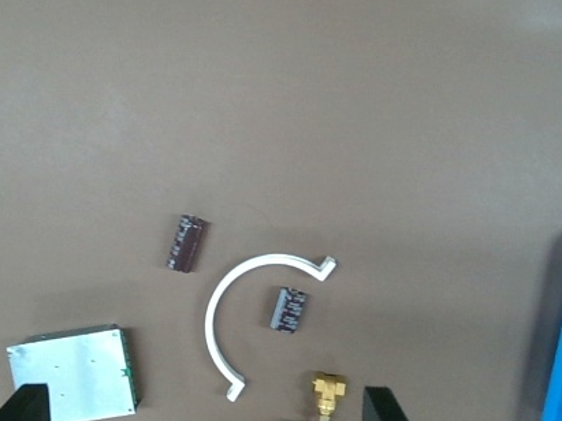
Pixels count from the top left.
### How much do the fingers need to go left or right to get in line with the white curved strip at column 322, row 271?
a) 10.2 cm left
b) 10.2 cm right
b)

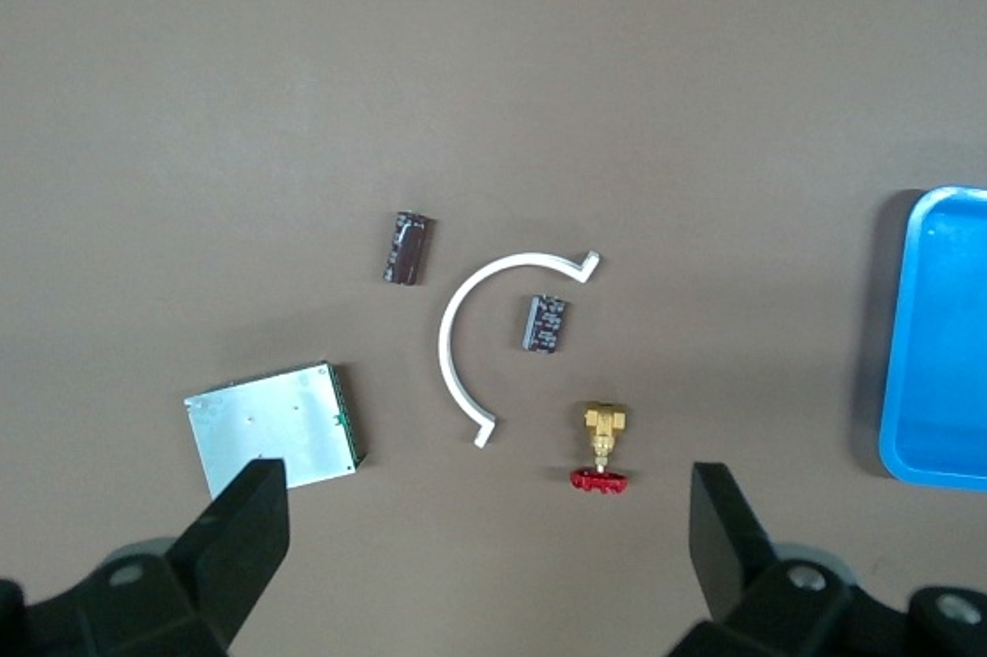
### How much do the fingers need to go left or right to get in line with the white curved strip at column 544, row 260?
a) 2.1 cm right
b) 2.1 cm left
a)

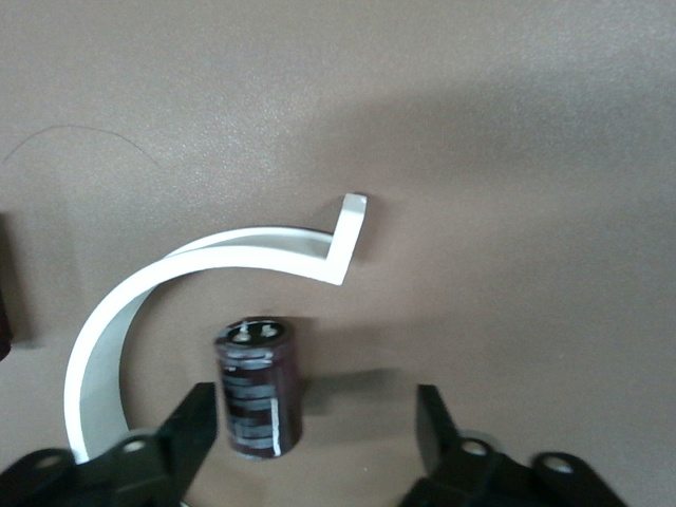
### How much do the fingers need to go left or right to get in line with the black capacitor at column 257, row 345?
1.8 cm left

